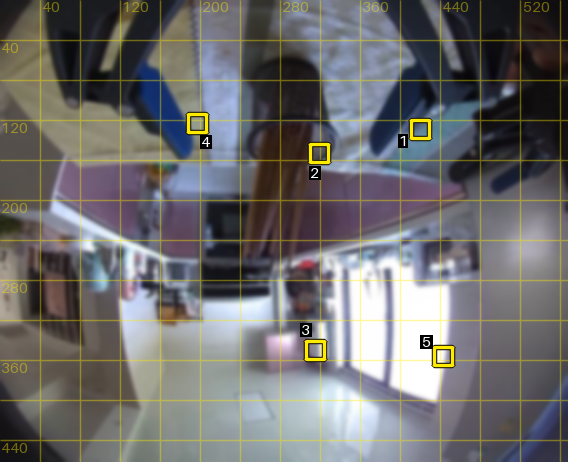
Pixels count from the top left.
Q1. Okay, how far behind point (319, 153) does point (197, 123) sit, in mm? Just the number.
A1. 52

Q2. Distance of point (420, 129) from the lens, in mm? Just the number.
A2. 300

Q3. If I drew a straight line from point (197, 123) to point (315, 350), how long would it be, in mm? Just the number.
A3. 2771

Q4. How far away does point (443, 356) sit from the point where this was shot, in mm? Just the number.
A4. 967

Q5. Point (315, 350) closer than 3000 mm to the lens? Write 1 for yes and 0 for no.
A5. 1

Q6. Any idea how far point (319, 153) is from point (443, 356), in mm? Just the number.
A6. 1694

